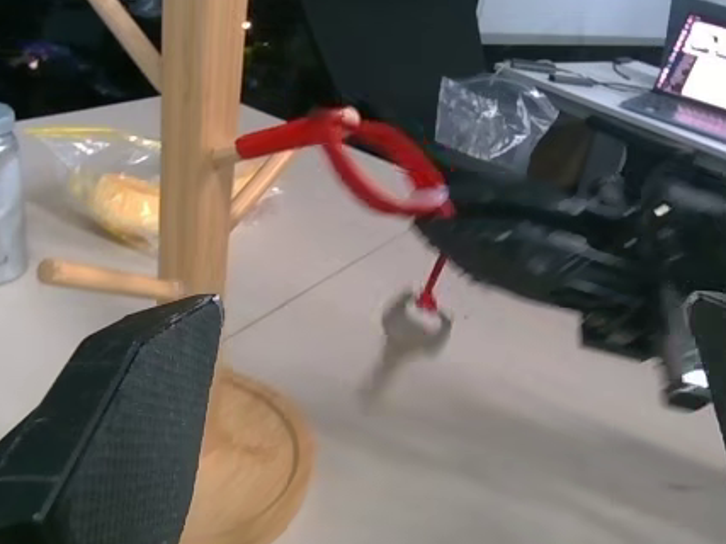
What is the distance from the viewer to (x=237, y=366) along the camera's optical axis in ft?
1.387

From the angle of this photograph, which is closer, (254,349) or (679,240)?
(679,240)

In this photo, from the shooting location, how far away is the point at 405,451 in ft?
1.232

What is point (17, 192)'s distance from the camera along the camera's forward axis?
0.463 meters

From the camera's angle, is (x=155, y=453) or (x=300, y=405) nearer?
(x=155, y=453)

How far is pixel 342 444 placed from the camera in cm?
37.4

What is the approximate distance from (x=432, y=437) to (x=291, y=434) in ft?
0.271

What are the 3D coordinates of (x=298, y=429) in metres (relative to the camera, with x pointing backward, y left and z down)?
(-0.369, 0.035, 0.086)

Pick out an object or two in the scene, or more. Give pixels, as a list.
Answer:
- key (407, 335)

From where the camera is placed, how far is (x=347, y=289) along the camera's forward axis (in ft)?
1.721

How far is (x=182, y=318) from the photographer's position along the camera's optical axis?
3.52 inches

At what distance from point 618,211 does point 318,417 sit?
22.2cm

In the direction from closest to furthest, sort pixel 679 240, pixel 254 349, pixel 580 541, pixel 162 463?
pixel 162 463, pixel 679 240, pixel 580 541, pixel 254 349

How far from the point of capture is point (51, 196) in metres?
0.577

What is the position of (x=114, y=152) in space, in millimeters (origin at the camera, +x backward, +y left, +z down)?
(-554, 201, -98)

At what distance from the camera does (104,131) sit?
0.544 meters

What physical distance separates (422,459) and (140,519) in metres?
0.313

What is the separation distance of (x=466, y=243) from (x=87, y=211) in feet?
1.331
